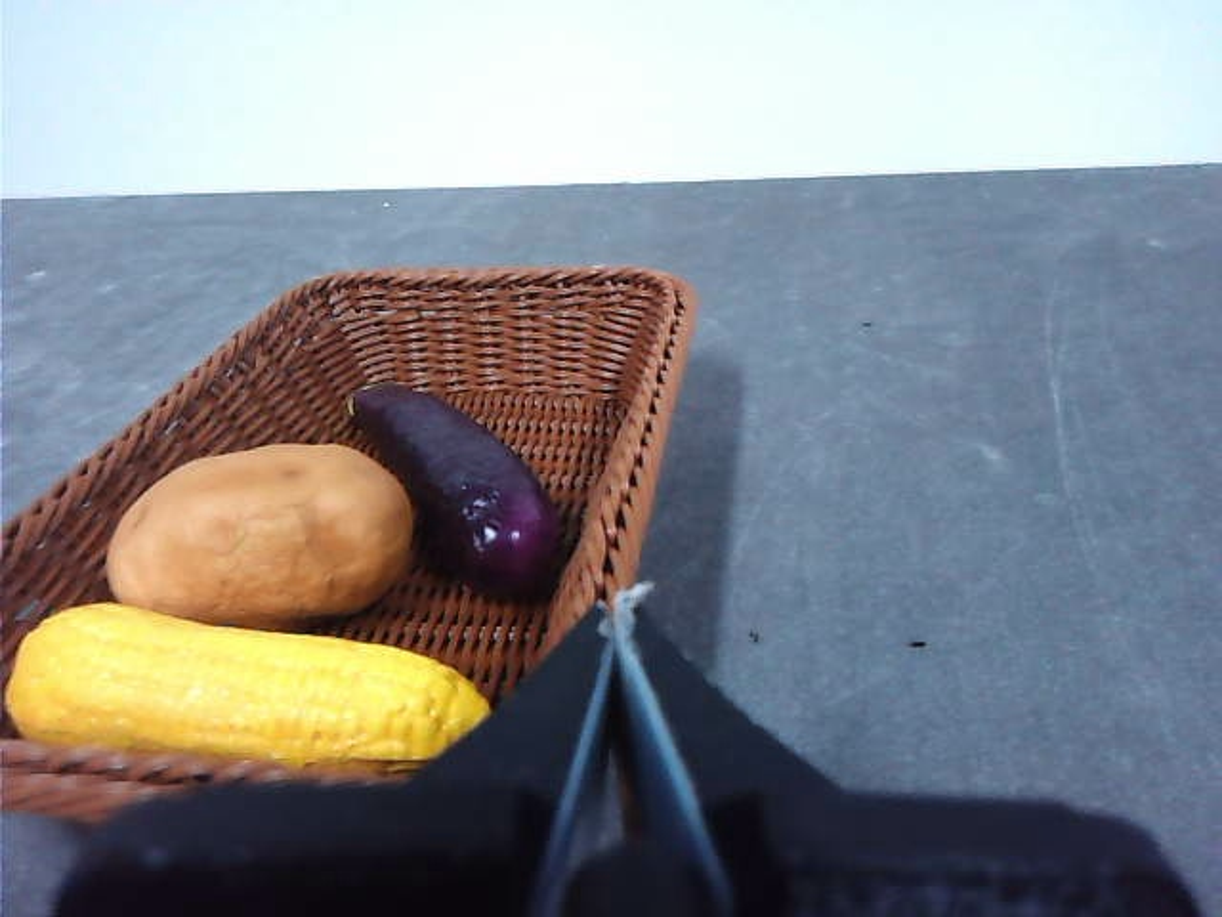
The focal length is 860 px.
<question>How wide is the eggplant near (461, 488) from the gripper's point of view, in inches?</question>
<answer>About 1.5 in, judging by the image.</answer>
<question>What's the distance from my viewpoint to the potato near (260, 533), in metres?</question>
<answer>0.250 m, roughly.</answer>
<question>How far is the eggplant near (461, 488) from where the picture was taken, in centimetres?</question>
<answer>About 28.0 cm from the camera.</answer>
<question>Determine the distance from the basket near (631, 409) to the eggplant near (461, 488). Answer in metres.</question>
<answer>About 0.068 m, straight-line.</answer>
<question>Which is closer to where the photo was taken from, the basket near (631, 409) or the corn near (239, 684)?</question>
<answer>It looks like the corn is nearer.</answer>
